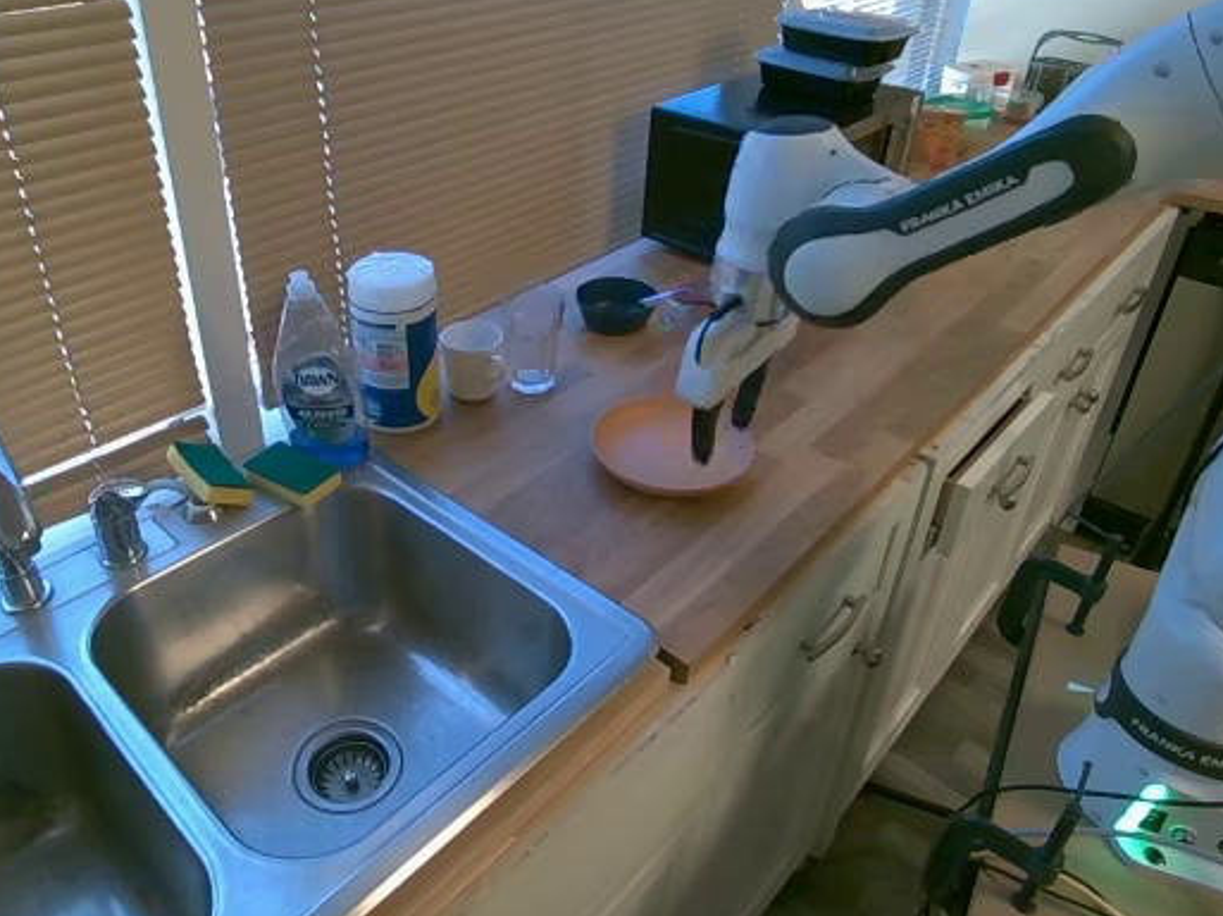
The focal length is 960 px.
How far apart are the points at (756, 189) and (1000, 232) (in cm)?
20.9
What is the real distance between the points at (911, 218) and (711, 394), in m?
0.253
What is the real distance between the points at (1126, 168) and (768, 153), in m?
0.263
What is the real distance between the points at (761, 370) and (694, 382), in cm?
14.8
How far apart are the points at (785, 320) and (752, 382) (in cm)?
7.8
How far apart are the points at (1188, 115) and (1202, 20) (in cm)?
6.1
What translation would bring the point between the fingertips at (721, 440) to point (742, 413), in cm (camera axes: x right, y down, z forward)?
2.7, -2.7, 1.6
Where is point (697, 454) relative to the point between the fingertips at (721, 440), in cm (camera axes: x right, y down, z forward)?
-3.4, 1.2, -3.5
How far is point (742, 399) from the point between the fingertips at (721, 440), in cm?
5.1
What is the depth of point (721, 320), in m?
0.878
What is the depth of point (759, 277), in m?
0.868
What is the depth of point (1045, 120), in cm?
66.4
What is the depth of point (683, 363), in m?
0.890
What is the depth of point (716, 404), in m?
0.932
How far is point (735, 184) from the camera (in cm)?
85.3
